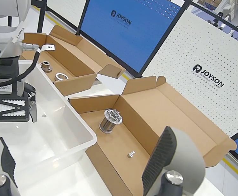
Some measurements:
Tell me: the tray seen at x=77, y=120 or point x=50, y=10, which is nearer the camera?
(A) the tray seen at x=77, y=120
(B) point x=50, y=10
A
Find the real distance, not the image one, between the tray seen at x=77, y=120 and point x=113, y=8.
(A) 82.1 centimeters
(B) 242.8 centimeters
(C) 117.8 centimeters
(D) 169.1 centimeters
B
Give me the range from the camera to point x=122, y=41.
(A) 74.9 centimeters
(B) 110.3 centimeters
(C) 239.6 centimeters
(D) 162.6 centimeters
C
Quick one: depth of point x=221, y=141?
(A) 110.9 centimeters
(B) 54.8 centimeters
B
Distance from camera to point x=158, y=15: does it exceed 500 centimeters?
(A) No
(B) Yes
A
